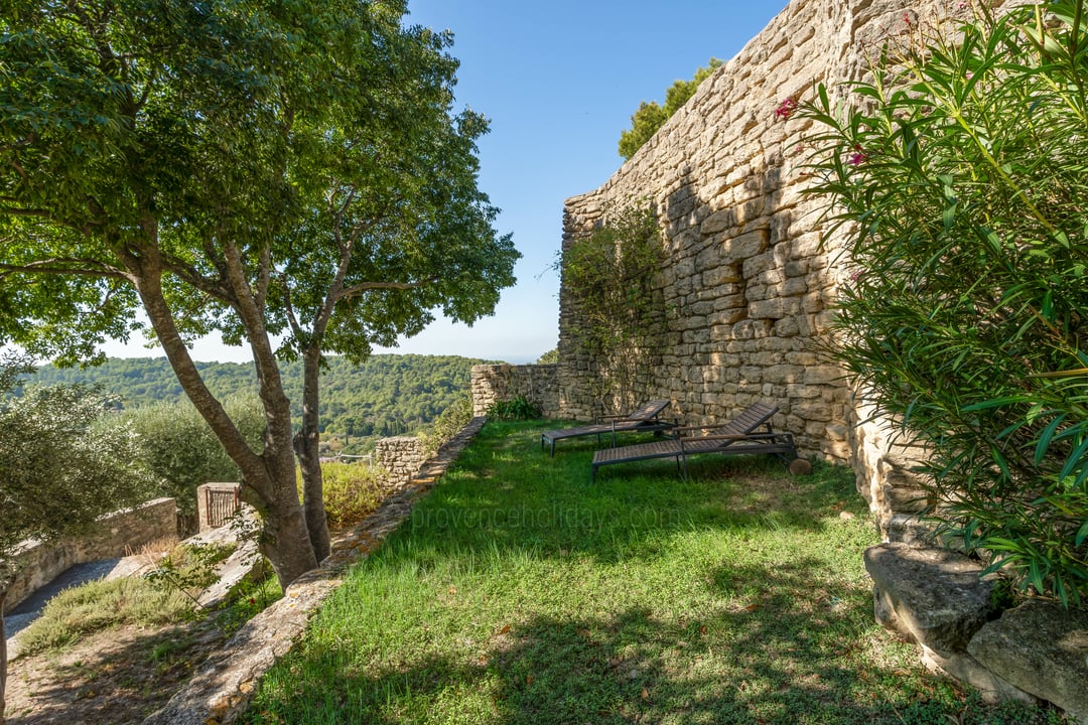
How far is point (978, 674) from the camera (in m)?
1.503
